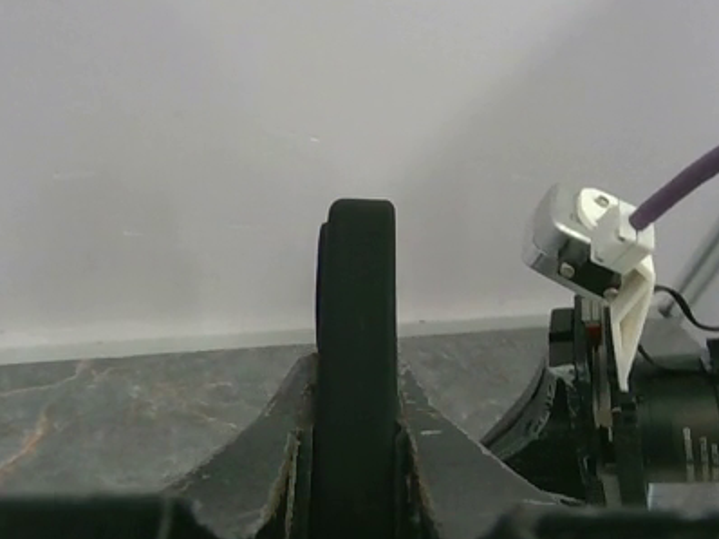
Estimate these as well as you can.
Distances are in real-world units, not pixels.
The estimated distance from the point at (676,6) to the point at (447,478) is 68cm.
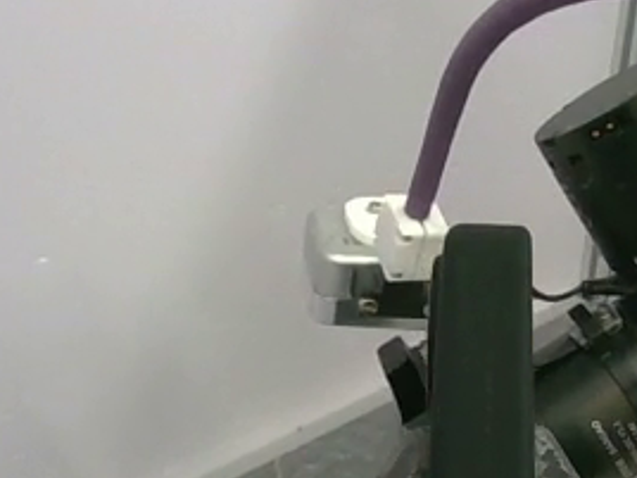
The estimated distance from the point at (274,46) to the point at (46,298) is 22cm.
